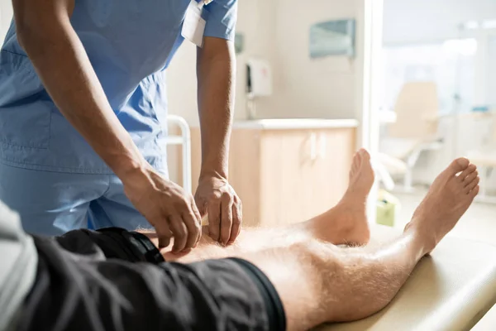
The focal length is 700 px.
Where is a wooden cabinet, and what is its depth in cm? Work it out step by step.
Pixel: (286, 170)
Edges: (193, 175), (349, 166)
Size in the image = sqrt((349 - 193)^2 + (175 - 166)^2) = 156 px
Real size: about 75.0 cm
Depth = focal length * real size / size in the image = 700 * 75.0 / 156 = 336.5 cm
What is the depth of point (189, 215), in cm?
181.0
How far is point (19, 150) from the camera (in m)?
2.067
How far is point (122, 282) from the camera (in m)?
1.596
